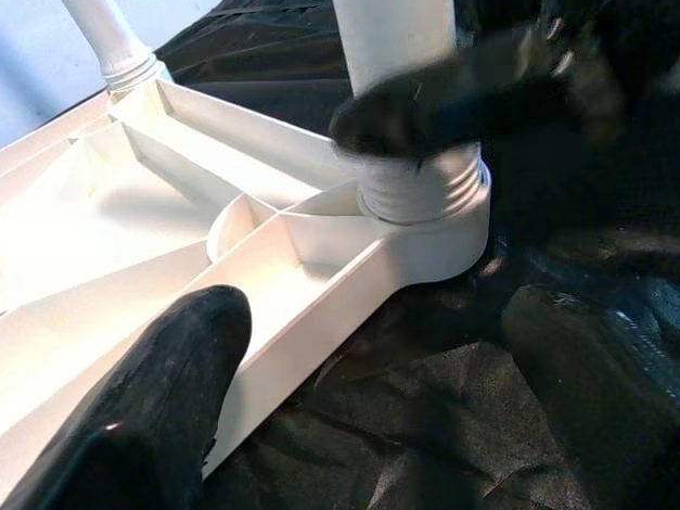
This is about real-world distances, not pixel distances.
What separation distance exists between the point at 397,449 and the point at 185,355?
9.0cm

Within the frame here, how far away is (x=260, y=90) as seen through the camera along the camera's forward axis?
0.34 metres

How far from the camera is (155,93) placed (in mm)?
322

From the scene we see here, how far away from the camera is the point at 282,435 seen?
5.90 inches

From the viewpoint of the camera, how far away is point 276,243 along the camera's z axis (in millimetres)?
176

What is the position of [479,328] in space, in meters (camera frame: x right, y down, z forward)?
(0.050, 0.026, 0.157)

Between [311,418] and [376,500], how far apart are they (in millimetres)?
34

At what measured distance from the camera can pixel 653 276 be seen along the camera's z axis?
150mm

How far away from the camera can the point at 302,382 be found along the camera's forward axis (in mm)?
155

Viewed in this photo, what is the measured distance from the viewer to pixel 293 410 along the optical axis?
0.15 m

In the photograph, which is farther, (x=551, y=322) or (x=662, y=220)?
(x=662, y=220)

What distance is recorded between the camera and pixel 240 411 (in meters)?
0.14

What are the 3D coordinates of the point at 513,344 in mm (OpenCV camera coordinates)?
(39, 20, 98)

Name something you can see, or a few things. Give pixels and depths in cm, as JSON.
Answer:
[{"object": "socket", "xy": [420, 192], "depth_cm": 14.4}]

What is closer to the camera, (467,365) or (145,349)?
(145,349)

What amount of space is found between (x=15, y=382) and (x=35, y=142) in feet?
0.66

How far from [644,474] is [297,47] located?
1.246 ft

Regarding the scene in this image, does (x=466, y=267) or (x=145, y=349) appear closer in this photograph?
(x=145, y=349)
